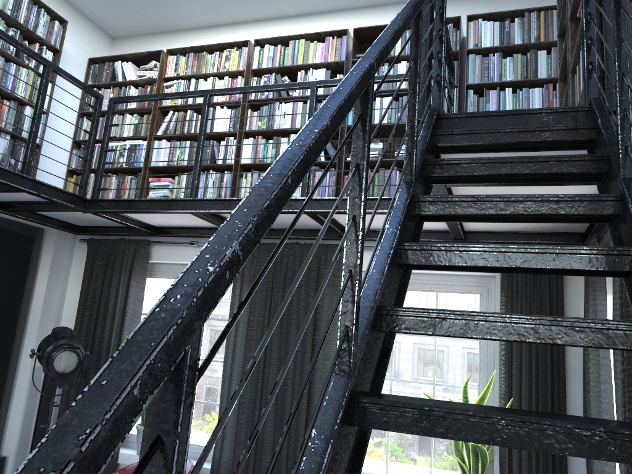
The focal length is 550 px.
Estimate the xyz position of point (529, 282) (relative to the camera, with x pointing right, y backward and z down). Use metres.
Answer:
(1.47, -3.77, 0.47)

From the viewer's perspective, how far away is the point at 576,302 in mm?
3725

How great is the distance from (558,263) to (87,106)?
4997 millimetres

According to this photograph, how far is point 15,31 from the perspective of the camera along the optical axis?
429 cm

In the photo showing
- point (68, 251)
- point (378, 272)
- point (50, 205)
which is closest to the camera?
point (378, 272)

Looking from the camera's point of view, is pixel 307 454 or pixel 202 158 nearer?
pixel 307 454

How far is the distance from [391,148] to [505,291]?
143 cm

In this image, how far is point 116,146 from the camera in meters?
5.01

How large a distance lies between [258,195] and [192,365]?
22 cm

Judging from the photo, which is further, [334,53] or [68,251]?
[68,251]

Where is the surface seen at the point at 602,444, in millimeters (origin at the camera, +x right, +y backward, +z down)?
(442, -843, 354)

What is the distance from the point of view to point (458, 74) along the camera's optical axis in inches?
161

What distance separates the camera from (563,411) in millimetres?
3520

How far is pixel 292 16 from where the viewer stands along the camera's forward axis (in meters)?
5.06

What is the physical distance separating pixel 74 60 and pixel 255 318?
10.1ft

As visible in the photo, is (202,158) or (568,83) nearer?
(568,83)

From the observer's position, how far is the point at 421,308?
1.15 m

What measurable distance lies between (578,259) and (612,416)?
2.21 meters

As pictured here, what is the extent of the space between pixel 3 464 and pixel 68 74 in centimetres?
325

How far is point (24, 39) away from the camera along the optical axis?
14.8 ft

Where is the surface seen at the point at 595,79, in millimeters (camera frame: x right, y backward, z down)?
(1030, -2018, -499)

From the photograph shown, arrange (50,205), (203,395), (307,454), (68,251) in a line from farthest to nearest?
(68,251) > (203,395) > (50,205) > (307,454)

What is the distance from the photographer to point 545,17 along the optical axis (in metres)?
4.00
